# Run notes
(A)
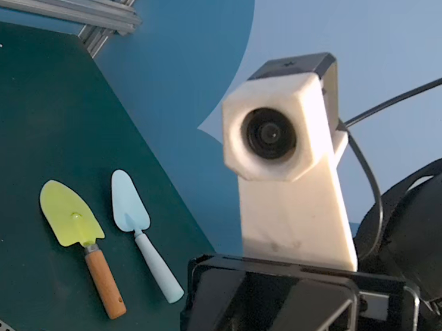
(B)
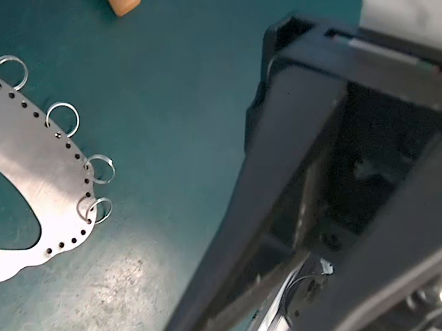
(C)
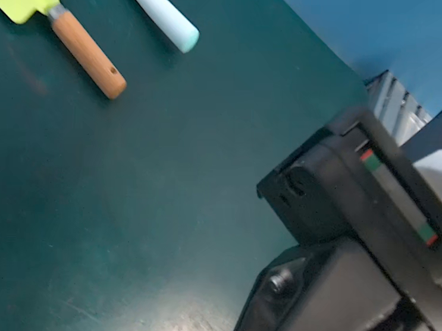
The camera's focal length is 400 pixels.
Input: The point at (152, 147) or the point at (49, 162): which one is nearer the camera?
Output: The point at (49, 162) is the nearer one.
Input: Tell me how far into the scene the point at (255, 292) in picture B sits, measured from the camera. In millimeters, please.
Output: 113 millimeters from the camera.
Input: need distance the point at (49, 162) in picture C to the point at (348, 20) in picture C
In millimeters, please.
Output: Somewhere around 467 millimeters.
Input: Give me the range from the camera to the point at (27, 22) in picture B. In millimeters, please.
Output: Somewhere near 281 millimeters.
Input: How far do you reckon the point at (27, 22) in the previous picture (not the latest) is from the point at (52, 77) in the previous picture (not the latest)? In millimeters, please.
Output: It comes to 37 millimeters.
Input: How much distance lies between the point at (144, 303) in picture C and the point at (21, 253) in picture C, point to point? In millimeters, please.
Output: Close to 112 millimeters.
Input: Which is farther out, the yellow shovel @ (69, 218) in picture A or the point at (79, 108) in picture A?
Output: The point at (79, 108) in picture A, I'd say.
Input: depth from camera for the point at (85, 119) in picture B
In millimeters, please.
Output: About 300 millimeters.
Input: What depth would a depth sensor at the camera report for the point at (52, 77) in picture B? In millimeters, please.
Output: Roughly 288 millimeters.
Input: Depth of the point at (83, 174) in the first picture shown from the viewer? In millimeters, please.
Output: It's roughly 555 millimeters from the lens.
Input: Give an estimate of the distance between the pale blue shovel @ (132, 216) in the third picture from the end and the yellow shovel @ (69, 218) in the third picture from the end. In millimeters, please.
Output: Around 110 millimeters, point to point.
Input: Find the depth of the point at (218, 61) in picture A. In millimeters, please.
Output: I'd say 724 millimeters.
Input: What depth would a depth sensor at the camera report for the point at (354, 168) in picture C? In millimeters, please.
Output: 121 millimeters.
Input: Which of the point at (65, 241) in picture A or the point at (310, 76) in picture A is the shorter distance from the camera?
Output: The point at (310, 76) in picture A is nearer.
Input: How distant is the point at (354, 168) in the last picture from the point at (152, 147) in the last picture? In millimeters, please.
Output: Somewhere around 300 millimeters.
